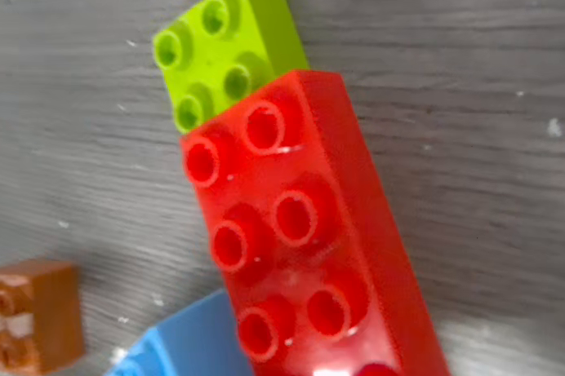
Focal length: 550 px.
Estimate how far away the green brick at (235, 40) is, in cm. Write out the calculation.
True size ≈ 3.5 cm
Endpoints: (164, 78), (289, 12)
Size in pixels = sqrt((289 - 164)^2 + (78 - 12)^2) = 141 px
Depth = focal length * true size / size in pixels = 550 * 3.5 / 141 = 13.7 cm
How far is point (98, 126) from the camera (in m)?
0.188
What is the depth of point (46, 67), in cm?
20.1
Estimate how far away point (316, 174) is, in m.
0.103
